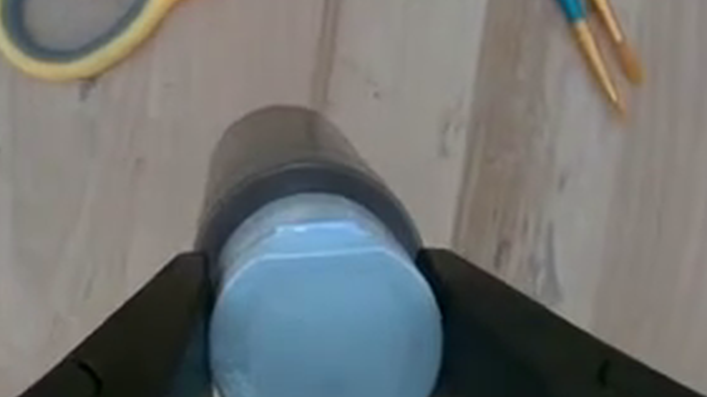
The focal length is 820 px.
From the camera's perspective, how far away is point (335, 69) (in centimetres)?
23.3

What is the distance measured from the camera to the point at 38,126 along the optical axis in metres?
0.217

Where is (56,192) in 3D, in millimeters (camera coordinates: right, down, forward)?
(-84, -1, 221)

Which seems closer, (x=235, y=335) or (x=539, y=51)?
(x=235, y=335)

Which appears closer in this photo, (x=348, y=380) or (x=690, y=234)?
(x=348, y=380)

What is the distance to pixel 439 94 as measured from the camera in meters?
0.241

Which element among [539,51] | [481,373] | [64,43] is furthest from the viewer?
[539,51]

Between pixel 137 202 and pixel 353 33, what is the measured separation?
0.257 feet

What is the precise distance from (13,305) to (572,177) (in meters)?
0.168

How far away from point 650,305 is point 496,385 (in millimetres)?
200

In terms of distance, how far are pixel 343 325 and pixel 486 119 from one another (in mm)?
163

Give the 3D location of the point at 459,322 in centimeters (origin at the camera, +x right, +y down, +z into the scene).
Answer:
(1.1, 1.3, 8.9)

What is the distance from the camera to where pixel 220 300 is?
8.9cm

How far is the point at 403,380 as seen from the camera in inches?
3.71

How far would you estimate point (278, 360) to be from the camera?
0.300 ft

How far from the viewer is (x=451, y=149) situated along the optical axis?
0.802 ft

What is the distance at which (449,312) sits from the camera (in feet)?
0.304

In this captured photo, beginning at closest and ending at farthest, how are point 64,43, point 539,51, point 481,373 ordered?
point 481,373, point 64,43, point 539,51

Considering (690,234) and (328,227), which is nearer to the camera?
(328,227)

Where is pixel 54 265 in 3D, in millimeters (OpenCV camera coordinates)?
(-85, 19, 224)

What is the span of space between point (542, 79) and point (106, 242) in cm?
13.5

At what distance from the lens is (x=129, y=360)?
0.073 metres

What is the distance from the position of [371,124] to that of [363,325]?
151 millimetres
